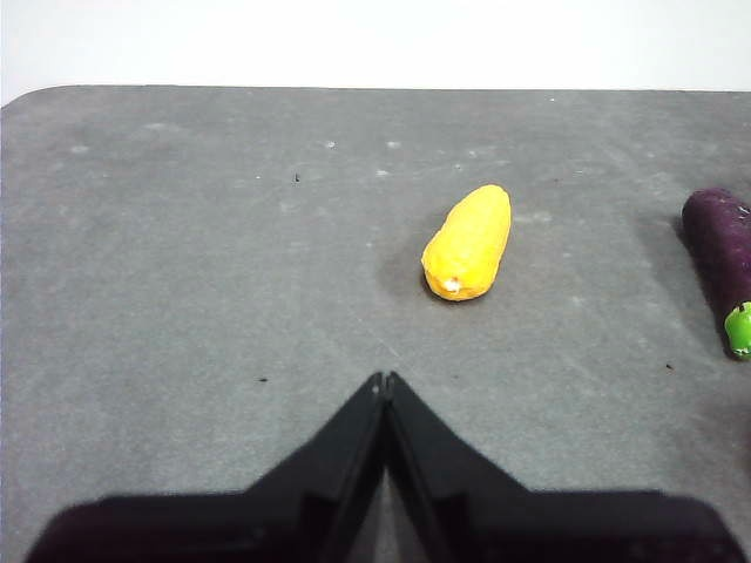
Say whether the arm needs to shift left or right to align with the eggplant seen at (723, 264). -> right
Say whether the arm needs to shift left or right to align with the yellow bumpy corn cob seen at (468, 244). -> right
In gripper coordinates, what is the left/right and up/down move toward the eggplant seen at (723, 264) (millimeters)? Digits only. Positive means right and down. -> [214, 36]
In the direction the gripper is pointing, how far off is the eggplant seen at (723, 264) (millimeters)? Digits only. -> 207
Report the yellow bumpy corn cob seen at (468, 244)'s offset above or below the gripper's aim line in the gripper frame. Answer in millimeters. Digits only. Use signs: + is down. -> 22
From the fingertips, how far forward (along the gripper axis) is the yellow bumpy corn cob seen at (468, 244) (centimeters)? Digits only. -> 20.2
